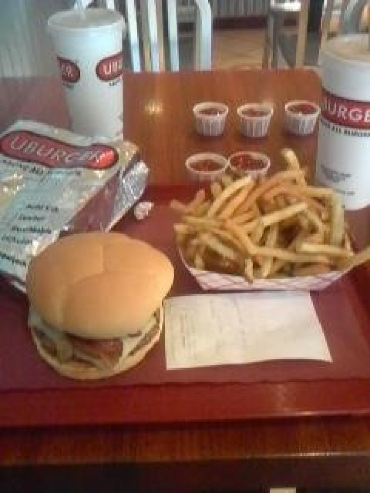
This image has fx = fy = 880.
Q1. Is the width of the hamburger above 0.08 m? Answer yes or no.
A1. Yes.

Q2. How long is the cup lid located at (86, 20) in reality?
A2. 0.083 m.

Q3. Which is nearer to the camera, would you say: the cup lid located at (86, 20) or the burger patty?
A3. The burger patty.

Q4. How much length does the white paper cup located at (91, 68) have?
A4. 0.140 m.

